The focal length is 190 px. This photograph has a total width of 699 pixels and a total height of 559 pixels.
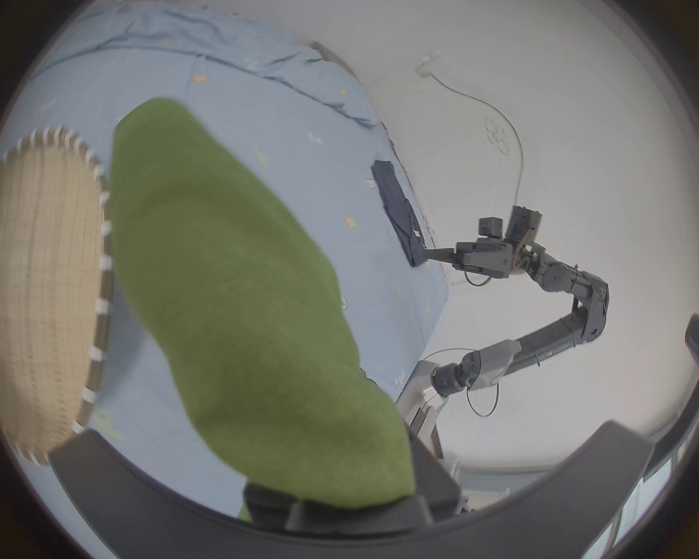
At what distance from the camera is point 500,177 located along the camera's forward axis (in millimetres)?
714

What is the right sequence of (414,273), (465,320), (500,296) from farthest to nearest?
(465,320), (500,296), (414,273)

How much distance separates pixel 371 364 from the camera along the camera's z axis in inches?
14.01

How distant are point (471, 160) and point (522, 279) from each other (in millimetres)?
666

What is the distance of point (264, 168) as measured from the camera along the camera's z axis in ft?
0.904

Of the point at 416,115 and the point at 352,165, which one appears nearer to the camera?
the point at 352,165

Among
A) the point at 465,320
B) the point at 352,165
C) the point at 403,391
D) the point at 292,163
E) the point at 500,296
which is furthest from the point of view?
the point at 465,320

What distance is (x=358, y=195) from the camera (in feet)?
1.602

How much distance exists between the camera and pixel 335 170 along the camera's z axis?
43.8 cm

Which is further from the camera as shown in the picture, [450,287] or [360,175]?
[450,287]

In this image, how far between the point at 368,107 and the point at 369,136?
148 mm

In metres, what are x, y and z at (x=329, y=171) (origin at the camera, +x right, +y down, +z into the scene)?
(-0.049, -0.262, 0.415)

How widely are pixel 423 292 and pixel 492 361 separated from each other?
1.163 feet

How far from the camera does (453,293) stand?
0.992 metres

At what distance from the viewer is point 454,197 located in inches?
34.95

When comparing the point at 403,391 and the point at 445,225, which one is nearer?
the point at 403,391

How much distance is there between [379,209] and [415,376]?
50.3cm

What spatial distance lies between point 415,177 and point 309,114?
0.759m

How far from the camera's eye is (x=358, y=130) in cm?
64.4

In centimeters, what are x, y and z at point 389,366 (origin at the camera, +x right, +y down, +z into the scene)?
(9.1, 19.5, 39.9)

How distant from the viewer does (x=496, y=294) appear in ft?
2.776

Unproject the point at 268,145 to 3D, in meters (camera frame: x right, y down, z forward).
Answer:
(-0.151, -0.252, 0.292)

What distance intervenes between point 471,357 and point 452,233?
2.456 feet
